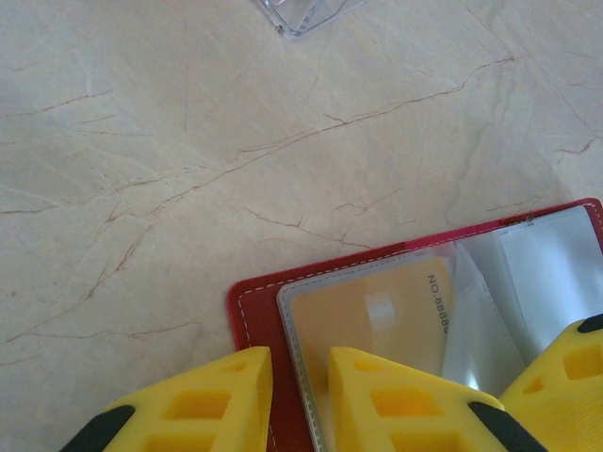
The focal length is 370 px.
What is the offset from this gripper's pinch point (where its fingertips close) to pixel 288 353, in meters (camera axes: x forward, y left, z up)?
(0.006, 0.003, 0.001)

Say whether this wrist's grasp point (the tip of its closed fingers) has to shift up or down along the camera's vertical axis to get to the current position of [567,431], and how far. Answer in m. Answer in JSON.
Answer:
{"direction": "down", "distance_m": 0.017}

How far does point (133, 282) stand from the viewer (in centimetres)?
9.1

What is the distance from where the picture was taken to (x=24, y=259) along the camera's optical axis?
0.083 m

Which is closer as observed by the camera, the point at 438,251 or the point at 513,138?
the point at 438,251

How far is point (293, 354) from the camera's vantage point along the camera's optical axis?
9.8 centimetres

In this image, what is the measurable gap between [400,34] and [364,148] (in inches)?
2.09

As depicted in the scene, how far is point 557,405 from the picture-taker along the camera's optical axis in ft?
0.311

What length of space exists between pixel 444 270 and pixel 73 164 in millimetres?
112

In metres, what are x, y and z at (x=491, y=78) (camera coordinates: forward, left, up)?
(0.154, -0.082, 0.063)

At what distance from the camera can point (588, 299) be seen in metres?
0.139

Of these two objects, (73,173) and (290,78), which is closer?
(73,173)

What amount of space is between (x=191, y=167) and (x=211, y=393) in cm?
5.9

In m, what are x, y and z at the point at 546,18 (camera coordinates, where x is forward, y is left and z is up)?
(0.177, -0.121, 0.101)

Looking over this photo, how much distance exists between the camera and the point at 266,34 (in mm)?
118

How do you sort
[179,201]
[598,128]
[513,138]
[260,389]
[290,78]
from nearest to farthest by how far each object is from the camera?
1. [260,389]
2. [179,201]
3. [290,78]
4. [513,138]
5. [598,128]

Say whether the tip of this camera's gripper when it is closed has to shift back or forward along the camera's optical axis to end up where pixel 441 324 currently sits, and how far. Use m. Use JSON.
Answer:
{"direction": "forward", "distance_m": 0.022}

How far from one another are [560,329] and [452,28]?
0.124 m

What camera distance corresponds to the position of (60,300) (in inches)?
3.32

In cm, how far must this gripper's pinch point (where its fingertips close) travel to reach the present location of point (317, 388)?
1.1

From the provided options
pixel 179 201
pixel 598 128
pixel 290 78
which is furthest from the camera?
pixel 598 128

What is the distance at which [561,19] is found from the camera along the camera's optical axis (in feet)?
0.596

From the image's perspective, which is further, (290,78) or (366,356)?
(290,78)

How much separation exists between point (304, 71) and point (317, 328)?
8.1 cm

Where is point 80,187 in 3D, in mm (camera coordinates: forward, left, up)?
(90, 53, 10)

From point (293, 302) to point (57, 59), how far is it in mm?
88

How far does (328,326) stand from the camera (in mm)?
103
